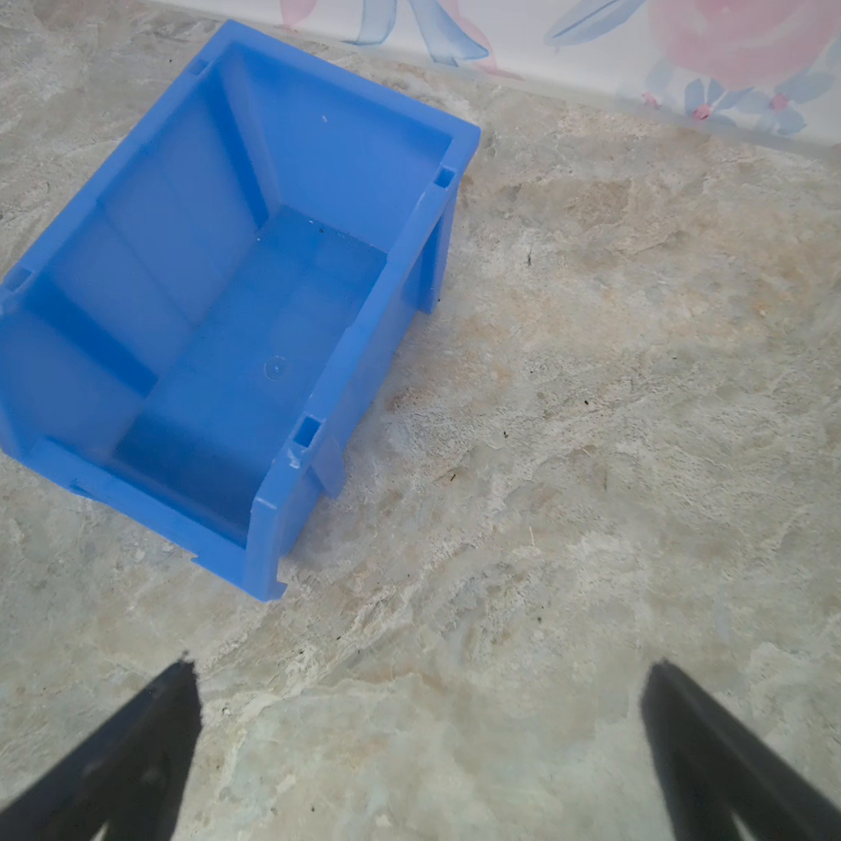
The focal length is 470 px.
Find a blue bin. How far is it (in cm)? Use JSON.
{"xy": [180, 345], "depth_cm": 31.1}
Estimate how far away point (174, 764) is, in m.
0.08
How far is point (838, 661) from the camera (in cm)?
28.0
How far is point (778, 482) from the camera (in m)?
0.31
